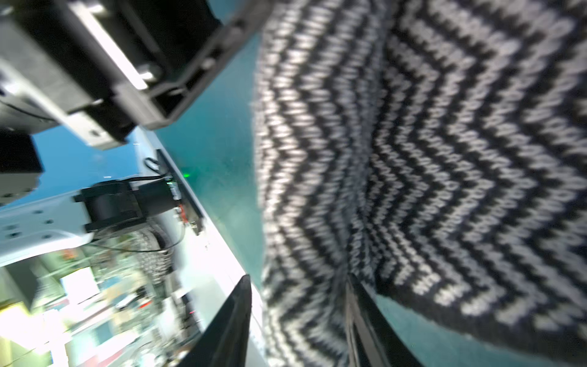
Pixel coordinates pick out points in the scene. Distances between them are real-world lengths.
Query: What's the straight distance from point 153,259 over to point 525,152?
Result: 88cm
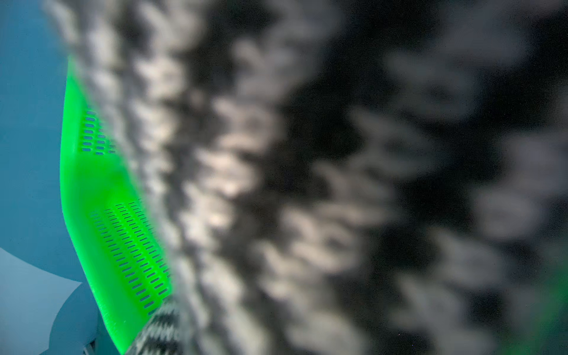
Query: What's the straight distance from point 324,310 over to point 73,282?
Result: 67cm
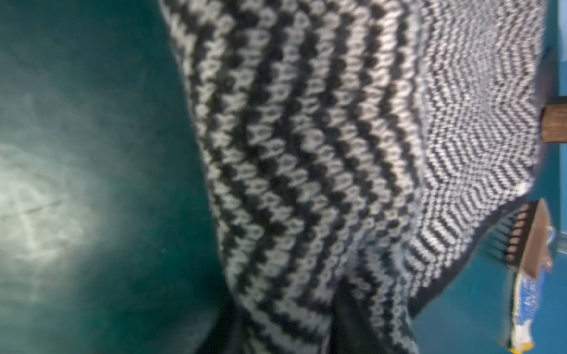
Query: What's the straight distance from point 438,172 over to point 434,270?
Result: 5cm
